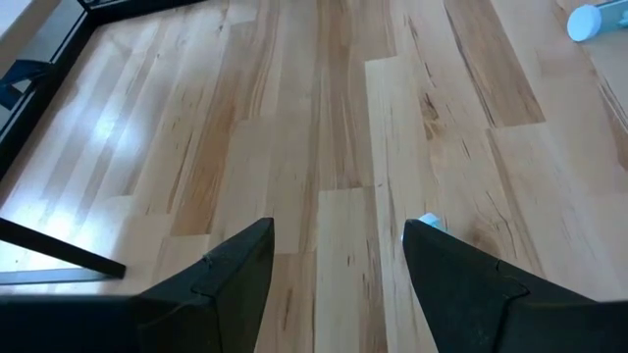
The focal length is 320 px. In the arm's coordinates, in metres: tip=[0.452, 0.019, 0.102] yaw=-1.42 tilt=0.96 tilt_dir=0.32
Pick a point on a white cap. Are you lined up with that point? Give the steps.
White cap: at (585, 19)
Going straight down, the gripper lands at: (375, 304)
Offset right in the image ≈ 0.193 m
Offset up in the image ≈ 0.206 m
Image right, in the arm's axes = (cos(yaw), sin(yaw)) = (cos(-1.42), sin(-1.42)) = (0.150, -0.989)
Image up, in the arm's axes = (-sin(yaw), cos(yaw)) = (0.989, 0.150)
Move = offset right × image right + offset up × image up = 0.193 × (0.150, -0.989) + 0.206 × (0.989, 0.150) = (0.233, -0.160) m
New position = tip + move = (0.452, 0.019) + (0.233, -0.160) = (0.685, -0.141) m
Distance to move = √(0.233² + (-0.160)²) = 0.283 m
Lined up (within 0.02 m)? 0.283 ≥ 0.02, so no
